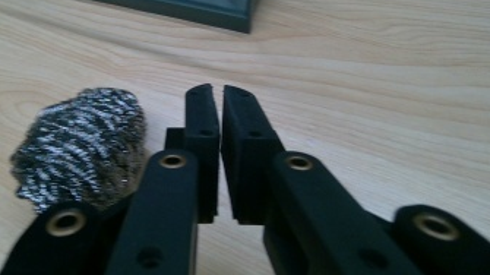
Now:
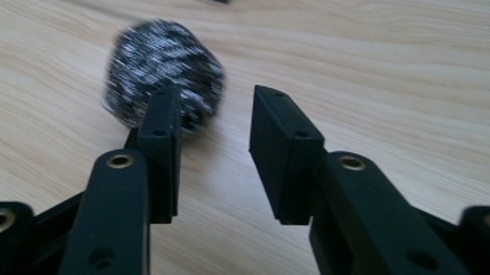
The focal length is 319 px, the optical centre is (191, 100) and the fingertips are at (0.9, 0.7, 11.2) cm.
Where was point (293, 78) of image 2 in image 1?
[319, 106]
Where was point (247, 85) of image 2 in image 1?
[273, 115]
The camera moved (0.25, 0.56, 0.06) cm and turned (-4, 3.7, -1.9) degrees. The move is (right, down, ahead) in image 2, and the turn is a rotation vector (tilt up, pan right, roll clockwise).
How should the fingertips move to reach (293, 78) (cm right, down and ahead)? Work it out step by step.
Same point in image 1: (319, 106)
Lens distortion: small
With the camera's turn undone = (319, 106) rotated by (4, -3.7, 1.9) degrees = (296, 88)
Disparity in y = 88 - 78 = 10 px
Pixels from centre = 88 - 100 = -12 px
Depth = (focal length * move down - pixels from centre * move ahead) / disparity = (319 * 0.56 - (-12) * 0.06) / 10 = (178.64 - (-0.72)) / 10 = 179.36 / 10 = 17.9 cm
Right of the camera = (x - centre x) * depth / focal length = (293 - 191) * 17.9 / 319 = 5.7 cm
Down from the camera = (y - centre y) * depth / focal length = (78 - 100) * 17.9 / 319 = -1.2 cm
From the fingertips = (right, down, depth) - fingertips = (5.7, -1.2, 17.9) - (0.9, 0.7, 11.2) = (4.8, -1.9, 6.7) cm
Between the fingers? no
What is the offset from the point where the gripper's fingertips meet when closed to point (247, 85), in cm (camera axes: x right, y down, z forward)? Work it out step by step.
Same point in image 1: (273, 115)
Lens distortion: small
With the camera's turn undone = (273, 115) rotated by (4, -3.7, 1.9) degrees = (251, 95)
Disparity in y = 95 - 85 = 10 px
Pixels from centre = 95 - 100 = -5 px
Depth = (focal length * move down - pixels from centre * move ahead) / disparity = (319 * 0.56 - (-5) * 0.06) / 10 = (178.64 - (-0.3)) / 10 = 178.94 / 10 = 17.9 cm
Right of the camera = (x - centre x) * depth / focal length = (247 - 191) * 17.9 / 319 = 3.1 cm
Down from the camera = (y - centre y) * depth / focal length = (85 - 100) * 17.9 / 319 = -0.8 cm
From the fingertips = (right, down, depth) - fingertips = (3.1, -0.8, 17.9) - (0.9, 0.7, 11.2) = (2.2, -1.5, 6.7) cm
Between the fingers? no
